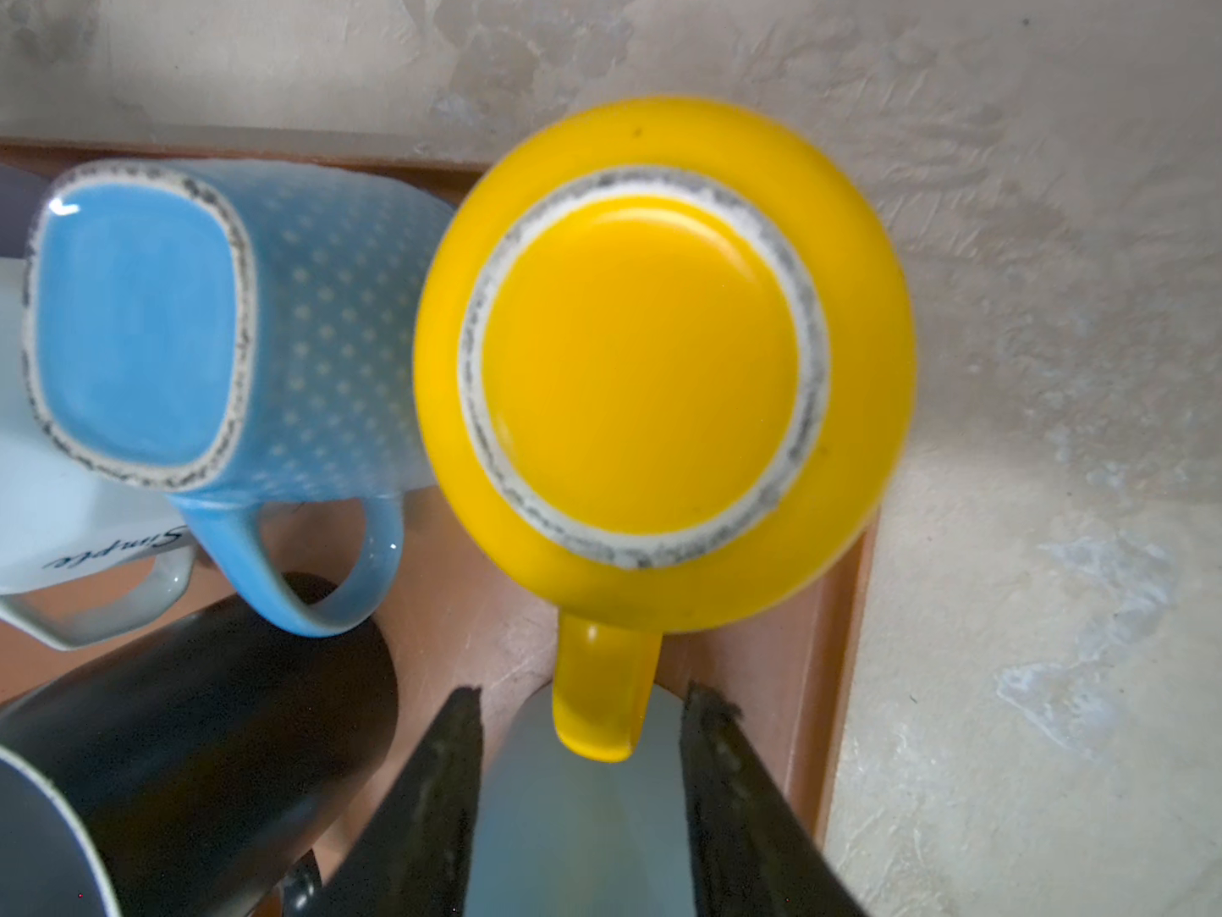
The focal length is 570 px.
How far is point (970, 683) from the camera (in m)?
0.16
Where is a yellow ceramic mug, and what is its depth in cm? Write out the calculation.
Position in the image: (663, 378)
Opposite edges: (553, 127), (777, 601)
Apparent span = √((777 − 553)² + (601 − 127)²) = 524 px
Physical span ≈ 7.2 cm
Distance from the camera = focal length × physical span ÷ apparent span = 570 × 7.2 ÷ 524 = 7.8 cm
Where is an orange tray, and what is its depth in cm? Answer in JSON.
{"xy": [465, 626], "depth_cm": 19.9}
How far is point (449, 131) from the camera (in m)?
0.19
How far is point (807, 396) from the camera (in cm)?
7.5
